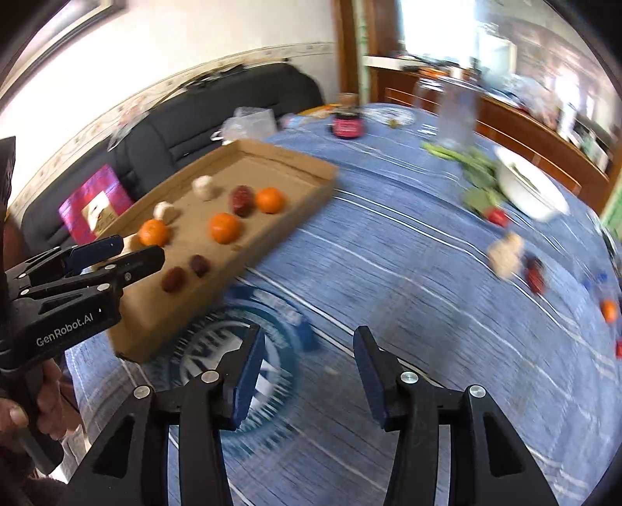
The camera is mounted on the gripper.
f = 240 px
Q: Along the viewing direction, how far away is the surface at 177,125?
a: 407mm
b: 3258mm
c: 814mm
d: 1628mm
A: c
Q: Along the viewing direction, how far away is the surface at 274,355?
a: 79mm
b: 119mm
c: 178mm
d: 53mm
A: c
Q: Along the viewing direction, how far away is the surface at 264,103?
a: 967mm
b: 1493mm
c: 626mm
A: a
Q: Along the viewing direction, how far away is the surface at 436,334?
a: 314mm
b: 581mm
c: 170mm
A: c
